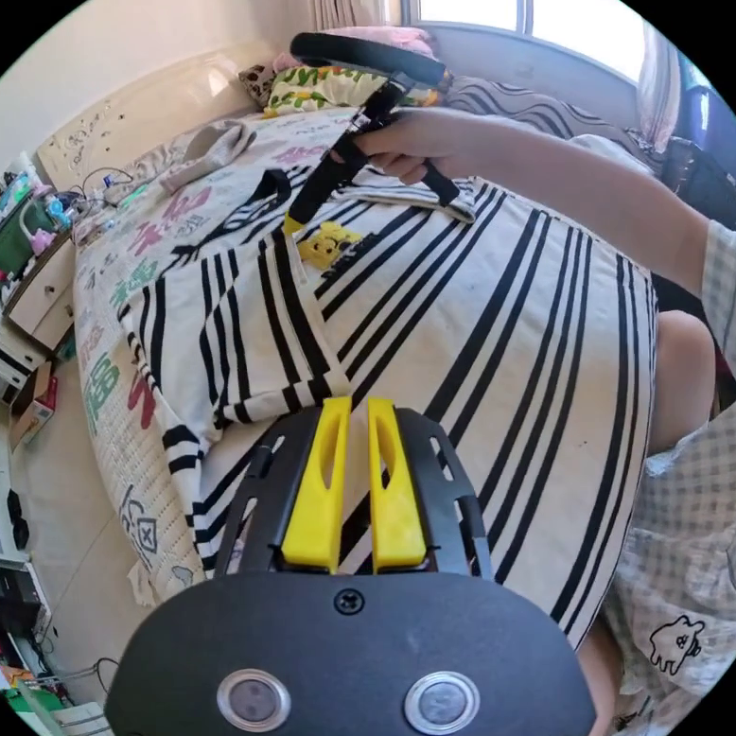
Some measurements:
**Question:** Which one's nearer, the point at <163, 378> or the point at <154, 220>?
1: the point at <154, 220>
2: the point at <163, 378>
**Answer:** 2

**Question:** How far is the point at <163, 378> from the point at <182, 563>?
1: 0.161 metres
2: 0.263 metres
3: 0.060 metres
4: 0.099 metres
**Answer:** 1

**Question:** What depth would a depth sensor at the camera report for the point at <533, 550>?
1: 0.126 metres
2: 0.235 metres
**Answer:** 1

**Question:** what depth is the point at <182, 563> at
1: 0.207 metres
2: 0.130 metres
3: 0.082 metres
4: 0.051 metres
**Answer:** 2

